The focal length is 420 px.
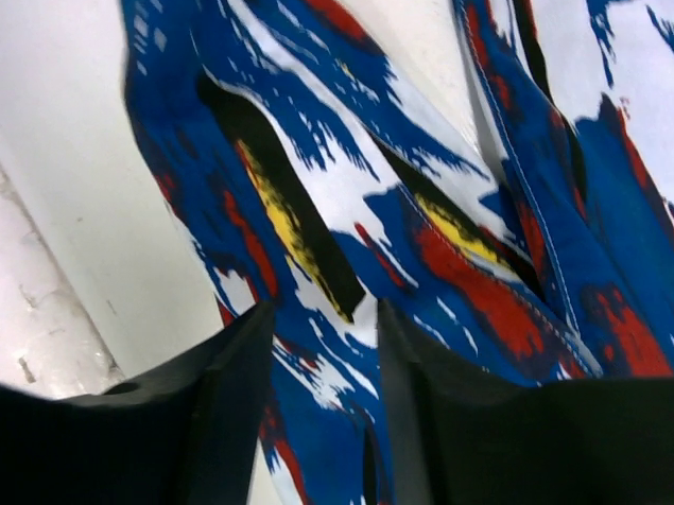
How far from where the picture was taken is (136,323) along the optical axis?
0.260 m

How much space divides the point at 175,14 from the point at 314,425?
0.819ft

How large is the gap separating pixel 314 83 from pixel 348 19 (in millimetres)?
39

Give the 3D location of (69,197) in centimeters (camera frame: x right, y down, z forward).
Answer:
(-16.4, -3.4, 25.6)

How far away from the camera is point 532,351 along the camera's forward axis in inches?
9.16

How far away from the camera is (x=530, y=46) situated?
8.57 inches

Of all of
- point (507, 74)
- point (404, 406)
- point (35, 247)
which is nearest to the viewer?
point (404, 406)

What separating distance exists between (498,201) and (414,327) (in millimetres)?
139

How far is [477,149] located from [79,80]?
9.25 inches

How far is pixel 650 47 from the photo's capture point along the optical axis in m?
0.213

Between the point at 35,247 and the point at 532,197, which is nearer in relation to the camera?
the point at 532,197

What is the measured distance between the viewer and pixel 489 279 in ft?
0.760

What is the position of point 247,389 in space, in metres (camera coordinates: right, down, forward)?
(-0.021, 0.033, 0.100)

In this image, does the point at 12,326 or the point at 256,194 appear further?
the point at 12,326

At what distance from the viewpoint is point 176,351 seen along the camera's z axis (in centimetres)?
25.9

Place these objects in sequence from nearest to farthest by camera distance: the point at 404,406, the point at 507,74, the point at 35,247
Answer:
the point at 404,406
the point at 507,74
the point at 35,247

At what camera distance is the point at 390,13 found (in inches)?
8.86

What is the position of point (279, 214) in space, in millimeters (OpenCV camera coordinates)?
(-32, -21, 235)

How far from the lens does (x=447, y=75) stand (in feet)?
0.738

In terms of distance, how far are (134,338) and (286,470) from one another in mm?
124

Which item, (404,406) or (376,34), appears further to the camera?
(376,34)

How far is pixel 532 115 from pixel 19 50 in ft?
0.978

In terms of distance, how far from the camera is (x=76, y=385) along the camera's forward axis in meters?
0.268
